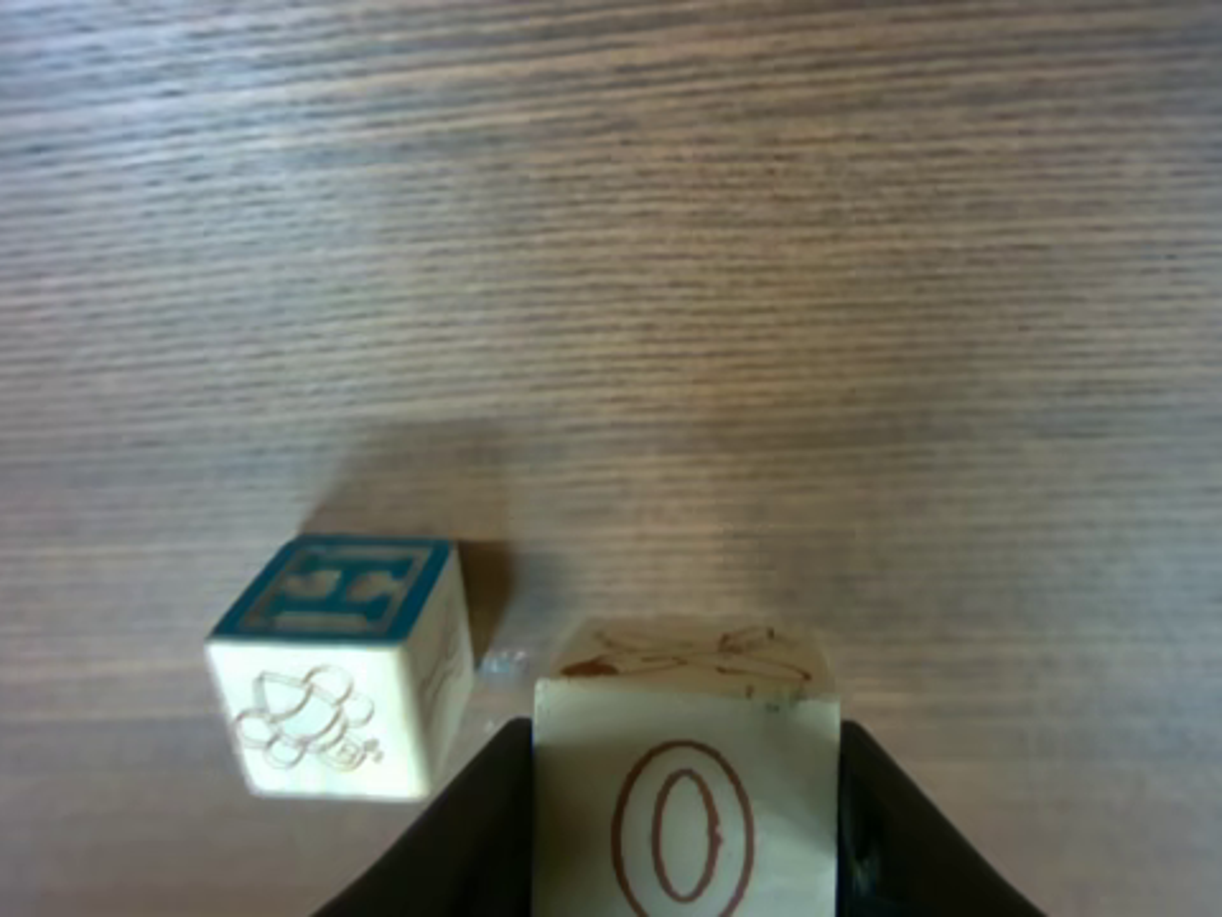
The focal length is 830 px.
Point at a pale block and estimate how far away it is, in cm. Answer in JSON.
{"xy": [339, 648], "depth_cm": 11.7}
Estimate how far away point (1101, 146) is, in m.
0.11
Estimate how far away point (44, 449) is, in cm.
14.0
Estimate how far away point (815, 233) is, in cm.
12.0
